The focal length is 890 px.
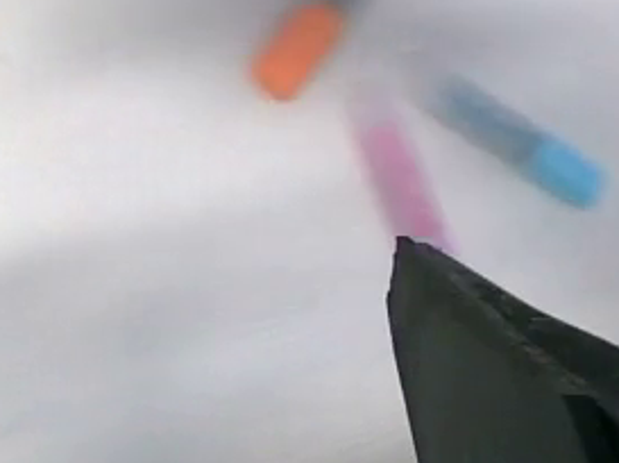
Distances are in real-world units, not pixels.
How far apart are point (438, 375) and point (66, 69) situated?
11.18 inches

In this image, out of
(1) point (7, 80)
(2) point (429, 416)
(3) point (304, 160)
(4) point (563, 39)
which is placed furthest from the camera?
(4) point (563, 39)

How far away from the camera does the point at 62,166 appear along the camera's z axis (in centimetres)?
36.6

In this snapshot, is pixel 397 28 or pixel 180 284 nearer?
pixel 180 284

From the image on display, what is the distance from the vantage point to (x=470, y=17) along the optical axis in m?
0.456

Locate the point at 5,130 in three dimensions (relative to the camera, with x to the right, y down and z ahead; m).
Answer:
(-0.126, -0.041, 0.355)

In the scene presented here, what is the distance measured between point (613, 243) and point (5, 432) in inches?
12.58

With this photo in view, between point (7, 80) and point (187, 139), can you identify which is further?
point (187, 139)

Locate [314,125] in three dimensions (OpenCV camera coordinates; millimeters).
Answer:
(1, -49, 417)

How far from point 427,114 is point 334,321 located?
110mm

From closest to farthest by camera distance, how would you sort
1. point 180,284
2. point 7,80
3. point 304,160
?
point 7,80, point 180,284, point 304,160

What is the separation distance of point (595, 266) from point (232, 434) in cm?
21.2

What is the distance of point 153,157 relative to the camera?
383 mm

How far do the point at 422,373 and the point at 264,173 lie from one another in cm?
28.0

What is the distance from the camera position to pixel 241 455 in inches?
15.76

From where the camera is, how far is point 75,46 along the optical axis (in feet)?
1.209

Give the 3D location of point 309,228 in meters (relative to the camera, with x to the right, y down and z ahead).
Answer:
(-0.001, -0.002, 0.416)

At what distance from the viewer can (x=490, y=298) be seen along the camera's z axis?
117mm

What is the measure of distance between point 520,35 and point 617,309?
0.151 m

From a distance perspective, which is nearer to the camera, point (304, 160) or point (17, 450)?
point (17, 450)

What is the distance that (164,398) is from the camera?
385 millimetres

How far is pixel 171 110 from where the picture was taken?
0.387 m

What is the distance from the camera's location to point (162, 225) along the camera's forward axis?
0.385m
